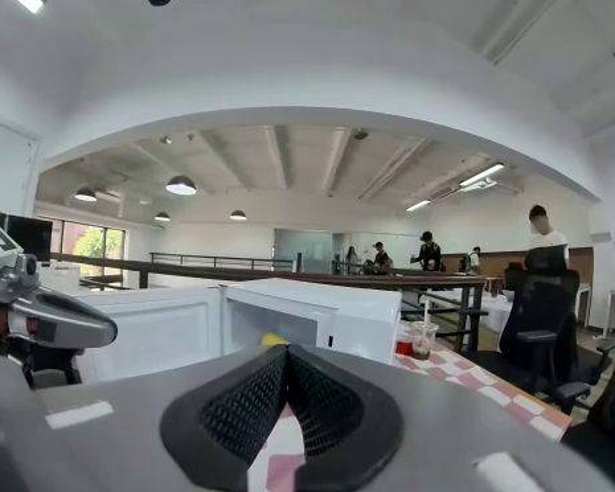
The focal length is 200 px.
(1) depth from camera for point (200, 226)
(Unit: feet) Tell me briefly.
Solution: 16.3 feet, roughly.
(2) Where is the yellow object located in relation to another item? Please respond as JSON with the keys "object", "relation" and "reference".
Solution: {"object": "yellow object", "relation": "in", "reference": "white box-like appliance"}
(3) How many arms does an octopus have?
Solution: An octopus has eight arms.
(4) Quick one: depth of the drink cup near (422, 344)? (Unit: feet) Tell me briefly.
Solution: Depth: 2.1 feet.
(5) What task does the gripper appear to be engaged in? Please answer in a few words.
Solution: Reaching toward an open white appliance
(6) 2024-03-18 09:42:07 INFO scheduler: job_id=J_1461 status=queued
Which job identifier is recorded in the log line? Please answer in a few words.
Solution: J_1461
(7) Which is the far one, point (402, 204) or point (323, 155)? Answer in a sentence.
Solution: My answer is point (402, 204).
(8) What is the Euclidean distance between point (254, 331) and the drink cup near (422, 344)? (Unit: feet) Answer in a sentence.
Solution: They're about 1.9 feet apart.
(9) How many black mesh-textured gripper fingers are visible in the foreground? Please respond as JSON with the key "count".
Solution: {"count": 2}
